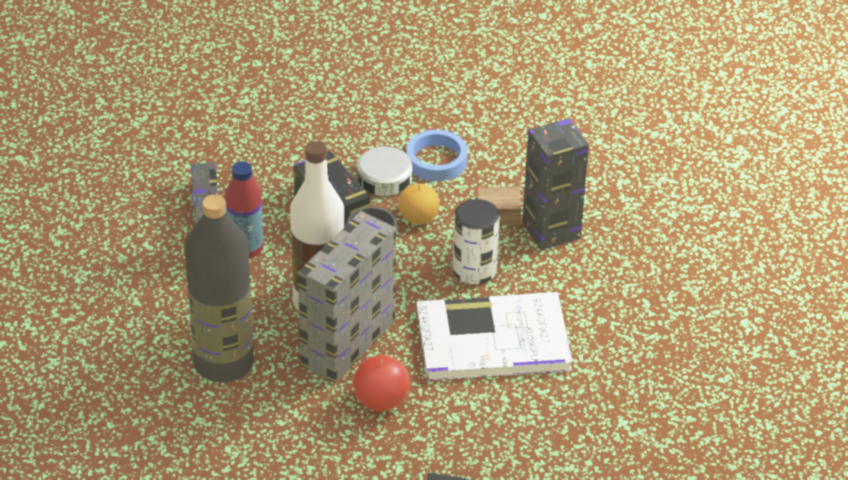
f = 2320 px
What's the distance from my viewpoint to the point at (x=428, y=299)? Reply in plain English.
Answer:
Depth: 3.46 metres.
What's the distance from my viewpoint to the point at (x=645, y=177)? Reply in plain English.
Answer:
Depth: 3.67 metres.
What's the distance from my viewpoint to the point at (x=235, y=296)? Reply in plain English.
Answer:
Depth: 3.22 metres.
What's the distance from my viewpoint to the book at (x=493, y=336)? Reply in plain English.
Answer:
Depth: 3.38 metres.
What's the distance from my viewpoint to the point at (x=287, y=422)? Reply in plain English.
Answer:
Depth: 3.28 metres.
